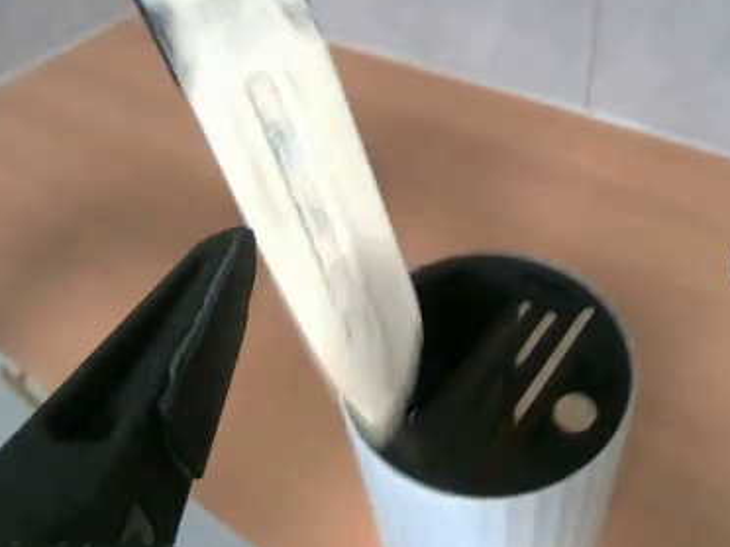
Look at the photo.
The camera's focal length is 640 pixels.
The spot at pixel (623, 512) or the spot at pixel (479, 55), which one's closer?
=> The spot at pixel (623, 512) sits closer.
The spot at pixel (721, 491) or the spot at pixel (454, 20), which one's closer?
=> The spot at pixel (721, 491) sits closer.
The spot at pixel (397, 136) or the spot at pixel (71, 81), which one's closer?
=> The spot at pixel (397, 136) sits closer.
